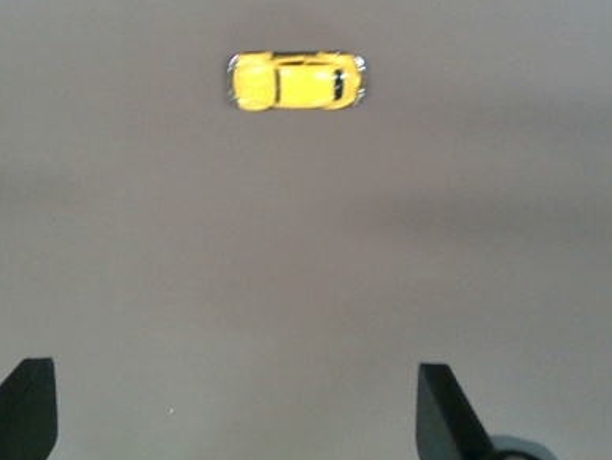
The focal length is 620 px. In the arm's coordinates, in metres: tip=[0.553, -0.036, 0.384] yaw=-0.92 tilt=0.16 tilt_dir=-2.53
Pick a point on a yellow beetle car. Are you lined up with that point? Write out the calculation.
Yellow beetle car: at (266, 78)
Where the gripper would land: (267, 104)
Gap right in the image ~ 0.000 m
Gap up in the image ~ 0.023 m
Image right, in the arm's axes = (cos(yaw), sin(yaw)) = (cos(-0.92), sin(-0.92)) = (0.606, -0.796)
Image up, in the arm's axes = (-sin(yaw), cos(yaw)) = (0.796, 0.606)
Move = gap right * image right + gap up * image up = 0.000 * (0.606, -0.796) + 0.023 * (0.796, 0.606) = (0.018, 0.014) m
New position = tip + move = (0.553, -0.036) + (0.018, 0.014) = (0.571, -0.022) m
Length of the move = sqrt(0.018**2 + 0.014**2) = 0.023 m
Lined up (within 0.02 m)? 0.023 >= 0.02, so no
